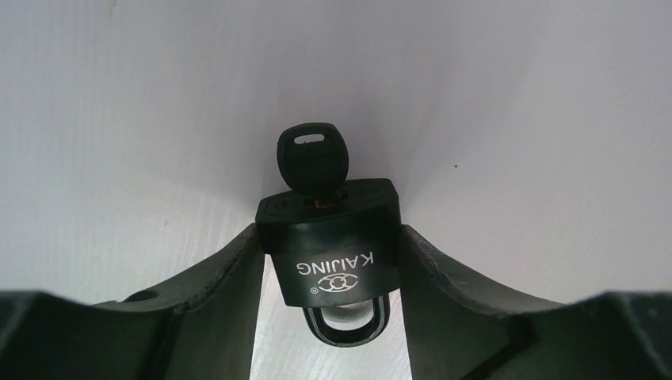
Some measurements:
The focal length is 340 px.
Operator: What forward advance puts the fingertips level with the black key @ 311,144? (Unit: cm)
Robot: 1.1 cm
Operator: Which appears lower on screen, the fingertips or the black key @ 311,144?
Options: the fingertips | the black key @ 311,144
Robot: the fingertips
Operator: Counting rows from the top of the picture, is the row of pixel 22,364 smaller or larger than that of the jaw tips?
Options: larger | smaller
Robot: larger
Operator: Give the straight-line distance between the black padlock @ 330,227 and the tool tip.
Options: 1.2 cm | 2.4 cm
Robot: 2.4 cm
